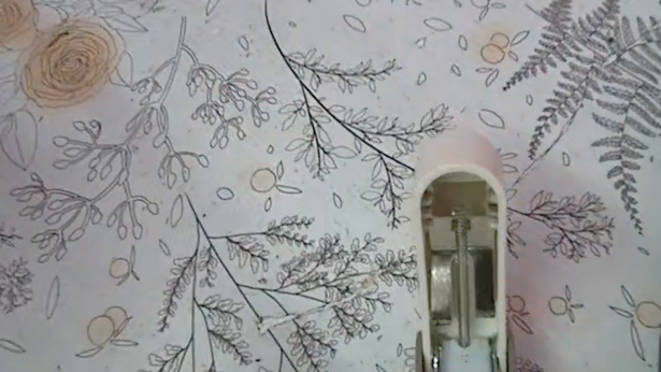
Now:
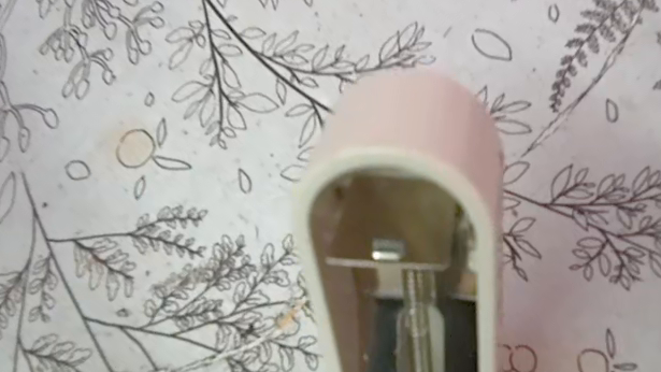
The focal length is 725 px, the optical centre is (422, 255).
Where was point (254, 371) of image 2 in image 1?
[350, 314]
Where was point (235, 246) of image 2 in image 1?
[334, 240]
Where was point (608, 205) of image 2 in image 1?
[565, 214]
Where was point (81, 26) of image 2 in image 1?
[219, 101]
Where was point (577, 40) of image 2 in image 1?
[544, 116]
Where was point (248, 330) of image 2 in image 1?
[346, 290]
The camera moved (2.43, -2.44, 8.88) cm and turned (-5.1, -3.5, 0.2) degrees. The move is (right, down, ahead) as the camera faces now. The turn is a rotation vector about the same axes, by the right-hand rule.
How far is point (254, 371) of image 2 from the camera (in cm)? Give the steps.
In image 1: (350, 314)
Lens distortion: small, but non-square pixels can throw off triangulation
Depth ≈ 14.2 cm
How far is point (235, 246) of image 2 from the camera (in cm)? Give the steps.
In image 1: (334, 240)
Lens distortion: small
Without the rotation = (334, 240) rotated by (5.1, 3.5, -0.2) degrees = (378, 176)
Disparity in x = 378 - 235 = 143 px
Pixels from centre = 378 - 422 = -44 px
Depth = (focal length * move right - pixels from centre * move ahead) / disparity = (725 * 2.43 - (-44) * 8.88) / 143 = (1761.75 - (-390.72)) / 143 = 2152.47 / 143 = 15.1 cm
